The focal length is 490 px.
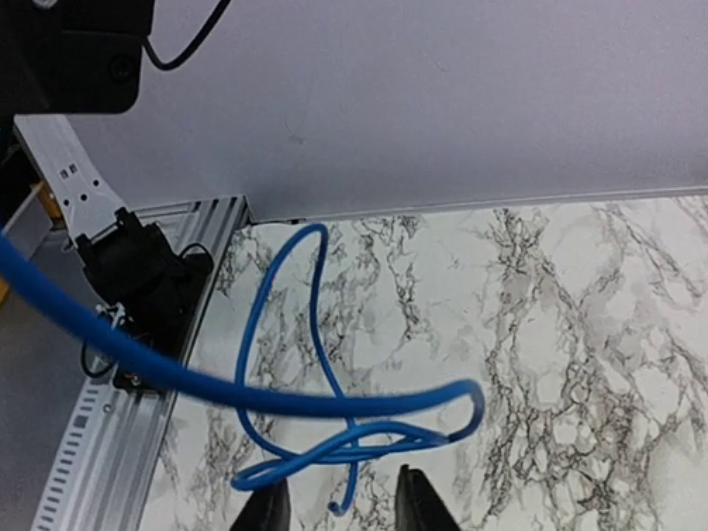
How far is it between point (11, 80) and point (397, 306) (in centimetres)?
44.4

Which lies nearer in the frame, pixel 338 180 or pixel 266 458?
pixel 266 458

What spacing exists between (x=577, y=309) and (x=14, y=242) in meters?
0.790

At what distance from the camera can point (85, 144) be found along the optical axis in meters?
0.647

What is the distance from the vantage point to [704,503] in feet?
0.945

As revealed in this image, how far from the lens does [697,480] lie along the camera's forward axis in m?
0.303

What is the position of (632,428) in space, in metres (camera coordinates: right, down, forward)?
(0.236, 0.140, 0.351)

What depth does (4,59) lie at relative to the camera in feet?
0.215

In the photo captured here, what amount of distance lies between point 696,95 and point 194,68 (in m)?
0.646

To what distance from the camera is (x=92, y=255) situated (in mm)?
405

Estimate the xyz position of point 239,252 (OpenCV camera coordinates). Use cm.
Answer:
(-14.3, -1.6, 59.7)

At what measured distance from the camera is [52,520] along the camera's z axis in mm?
368

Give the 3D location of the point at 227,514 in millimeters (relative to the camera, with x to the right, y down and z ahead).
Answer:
(-105, 211, 363)

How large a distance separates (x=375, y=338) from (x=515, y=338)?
13.6cm

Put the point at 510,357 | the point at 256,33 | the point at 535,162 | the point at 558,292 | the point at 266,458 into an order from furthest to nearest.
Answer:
the point at 535,162 → the point at 256,33 → the point at 558,292 → the point at 510,357 → the point at 266,458

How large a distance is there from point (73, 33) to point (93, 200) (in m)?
0.367

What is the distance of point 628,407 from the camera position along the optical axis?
36.5cm

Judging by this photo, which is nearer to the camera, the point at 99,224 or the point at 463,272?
the point at 99,224

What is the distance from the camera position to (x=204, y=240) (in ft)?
2.069

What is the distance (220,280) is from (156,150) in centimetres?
23.4

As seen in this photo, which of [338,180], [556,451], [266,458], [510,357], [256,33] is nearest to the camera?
[556,451]

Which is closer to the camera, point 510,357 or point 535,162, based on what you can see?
point 510,357

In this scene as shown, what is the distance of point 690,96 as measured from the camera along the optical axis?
1.636ft
